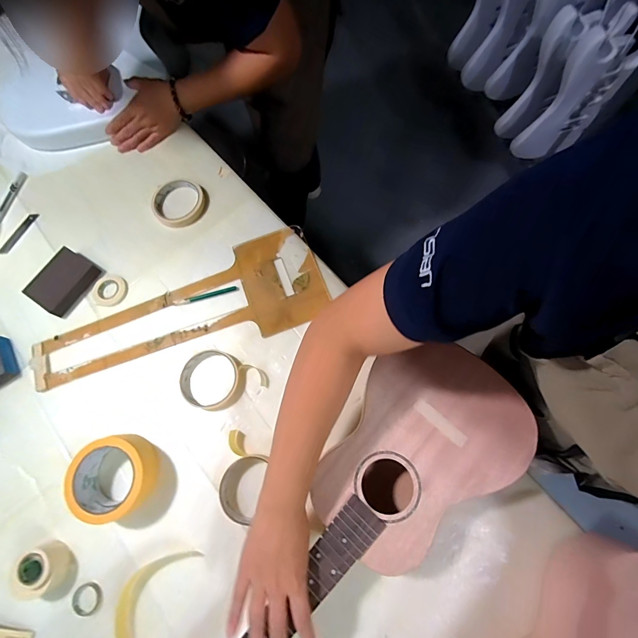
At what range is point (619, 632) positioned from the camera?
344mm

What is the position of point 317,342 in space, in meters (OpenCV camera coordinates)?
(-0.002, 0.022, 0.329)

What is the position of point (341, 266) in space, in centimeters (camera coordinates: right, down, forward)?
(8.8, -20.3, 133.2)

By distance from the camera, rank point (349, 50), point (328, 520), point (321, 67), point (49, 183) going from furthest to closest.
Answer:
point (349, 50) > point (321, 67) > point (49, 183) > point (328, 520)

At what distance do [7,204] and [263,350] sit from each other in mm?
559

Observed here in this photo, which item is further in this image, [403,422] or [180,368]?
[180,368]

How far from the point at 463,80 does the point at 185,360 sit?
1405 mm

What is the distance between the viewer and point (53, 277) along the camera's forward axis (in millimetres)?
559

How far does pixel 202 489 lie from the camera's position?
472 millimetres

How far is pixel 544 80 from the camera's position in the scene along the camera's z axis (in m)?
1.012

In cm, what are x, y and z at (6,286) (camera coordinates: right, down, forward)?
(-52.4, -5.4, 57.9)

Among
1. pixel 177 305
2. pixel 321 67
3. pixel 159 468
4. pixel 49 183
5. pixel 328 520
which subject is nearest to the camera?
pixel 328 520

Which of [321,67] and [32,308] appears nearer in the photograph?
[32,308]

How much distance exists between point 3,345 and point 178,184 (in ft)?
1.241

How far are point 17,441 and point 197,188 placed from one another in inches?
18.89

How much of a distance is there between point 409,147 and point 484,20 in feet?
1.388

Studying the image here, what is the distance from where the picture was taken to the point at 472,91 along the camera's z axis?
1281mm

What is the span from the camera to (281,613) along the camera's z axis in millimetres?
365

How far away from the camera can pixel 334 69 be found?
1.287 meters

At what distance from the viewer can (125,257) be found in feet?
1.926

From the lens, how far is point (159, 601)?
1.416 ft

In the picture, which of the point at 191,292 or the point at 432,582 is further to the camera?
the point at 191,292

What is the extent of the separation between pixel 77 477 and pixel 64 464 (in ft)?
0.194
